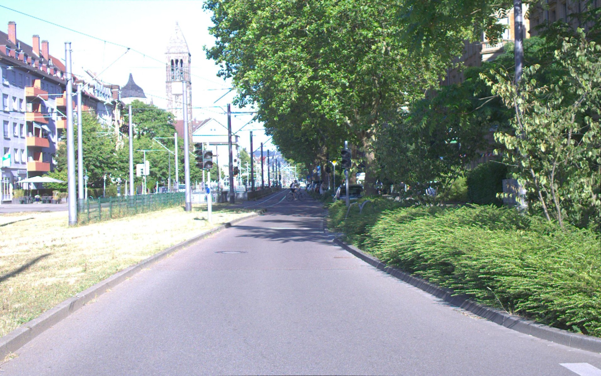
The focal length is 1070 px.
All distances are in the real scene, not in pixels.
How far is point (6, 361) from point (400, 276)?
10224 mm

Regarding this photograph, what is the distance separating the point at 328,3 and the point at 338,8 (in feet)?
22.1

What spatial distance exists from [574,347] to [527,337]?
2.85ft

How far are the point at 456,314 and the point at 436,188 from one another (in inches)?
454

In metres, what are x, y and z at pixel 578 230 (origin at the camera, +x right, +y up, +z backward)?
(3.45, -0.56, -13.21)

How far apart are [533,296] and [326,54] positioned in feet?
113

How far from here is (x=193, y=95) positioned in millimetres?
62785

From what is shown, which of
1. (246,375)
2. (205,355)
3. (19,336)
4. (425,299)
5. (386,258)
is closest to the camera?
(246,375)

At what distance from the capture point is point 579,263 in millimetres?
11415

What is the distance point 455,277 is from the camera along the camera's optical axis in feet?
49.6

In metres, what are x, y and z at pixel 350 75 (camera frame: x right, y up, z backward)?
(2.10, 4.42, -43.79)

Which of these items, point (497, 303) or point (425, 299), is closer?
point (497, 303)

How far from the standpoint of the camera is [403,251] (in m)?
18.6

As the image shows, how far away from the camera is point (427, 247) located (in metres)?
16.5

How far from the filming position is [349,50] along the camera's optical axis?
4468 centimetres

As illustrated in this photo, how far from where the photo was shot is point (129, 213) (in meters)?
53.4

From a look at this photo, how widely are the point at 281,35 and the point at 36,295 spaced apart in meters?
34.4

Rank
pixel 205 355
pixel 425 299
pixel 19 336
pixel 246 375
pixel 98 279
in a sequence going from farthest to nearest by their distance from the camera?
1. pixel 98 279
2. pixel 425 299
3. pixel 19 336
4. pixel 205 355
5. pixel 246 375

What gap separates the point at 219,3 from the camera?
48879mm

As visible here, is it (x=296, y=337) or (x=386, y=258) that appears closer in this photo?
(x=296, y=337)

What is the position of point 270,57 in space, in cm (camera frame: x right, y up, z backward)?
(-123, 558, -4756)

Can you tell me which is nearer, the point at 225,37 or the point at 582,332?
the point at 582,332

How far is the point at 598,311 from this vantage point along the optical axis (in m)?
9.95
